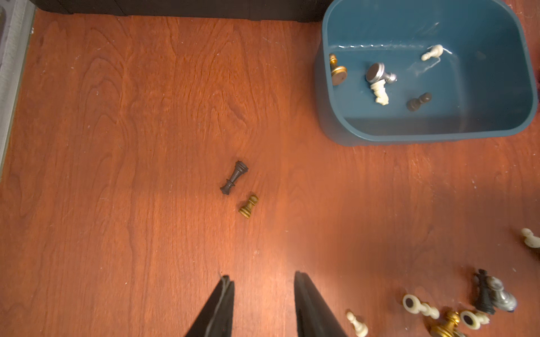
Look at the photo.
Which way, left or right in the image, would the gold pawn at (246, 209) be shoved if the black pawn at (482, 304) were pushed straight into it? -> Left.
Between the claim that the black pawn at (482, 304) is further left than the gold pawn at (246, 209) and the claim that the gold pawn at (246, 209) is further left than the black pawn at (482, 304), which is correct, the second claim or the first claim? -> The second claim.
